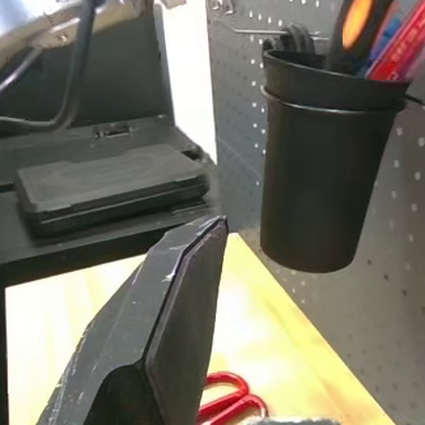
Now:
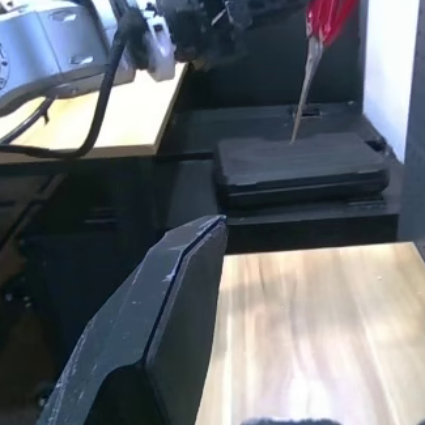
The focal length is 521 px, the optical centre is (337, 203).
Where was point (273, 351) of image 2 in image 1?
hidden
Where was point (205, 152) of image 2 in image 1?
[3, 184]
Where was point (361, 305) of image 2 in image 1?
hidden
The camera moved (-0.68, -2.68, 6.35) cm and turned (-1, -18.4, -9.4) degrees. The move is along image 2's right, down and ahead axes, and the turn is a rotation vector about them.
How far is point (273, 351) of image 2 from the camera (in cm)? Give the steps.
In image 1: hidden, so can't triangulate
Depth by eye ≈ 50.2 cm
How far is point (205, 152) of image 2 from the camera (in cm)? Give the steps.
In image 1: (3, 184)
Lens distortion: too large to triangulate
Depth by eye ≈ 118.8 cm
